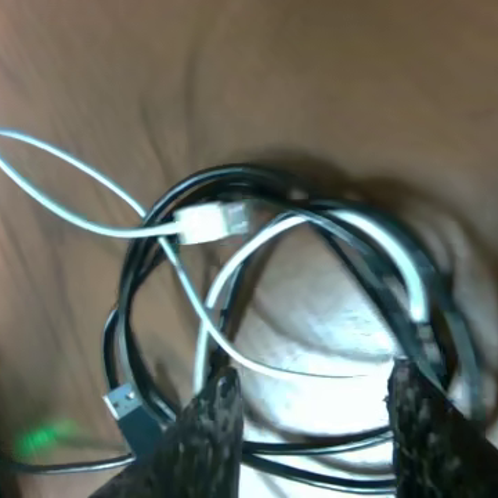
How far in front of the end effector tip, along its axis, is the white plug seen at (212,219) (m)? 0.089
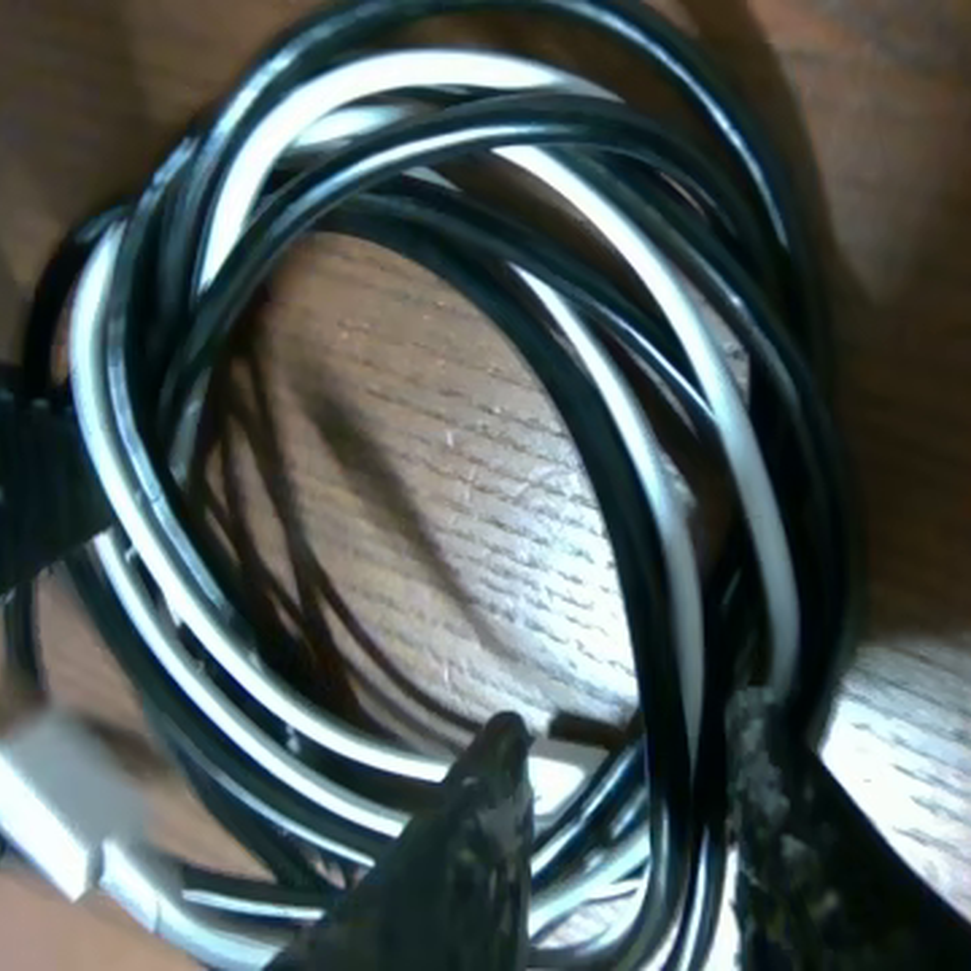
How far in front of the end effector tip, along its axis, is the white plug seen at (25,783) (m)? 0.046
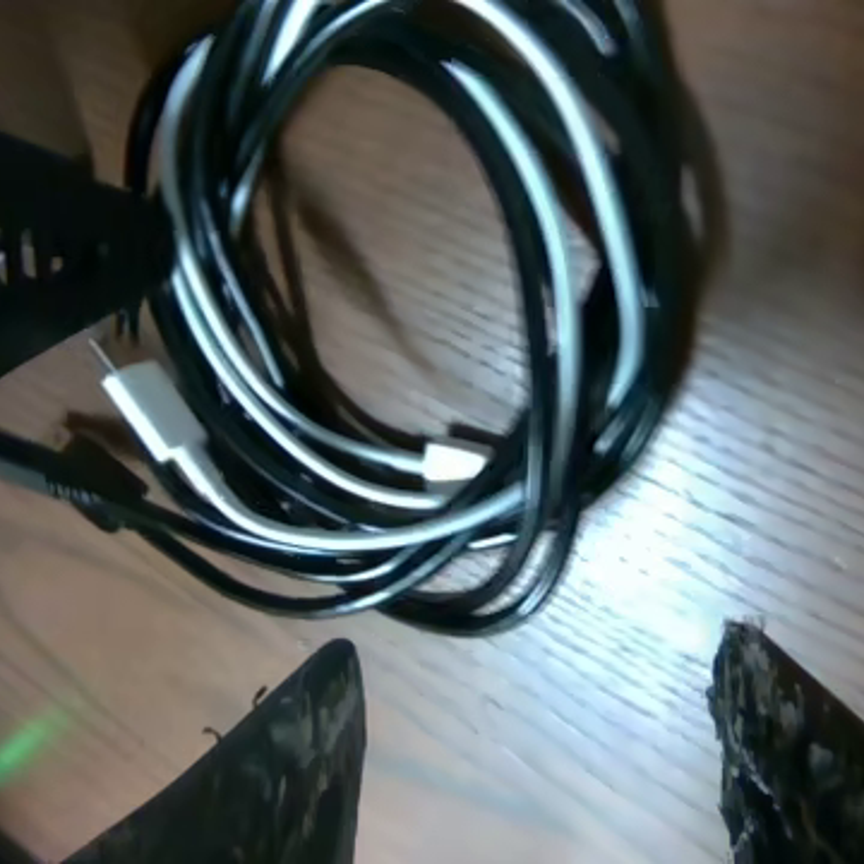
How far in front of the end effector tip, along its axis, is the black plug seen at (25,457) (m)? 0.096
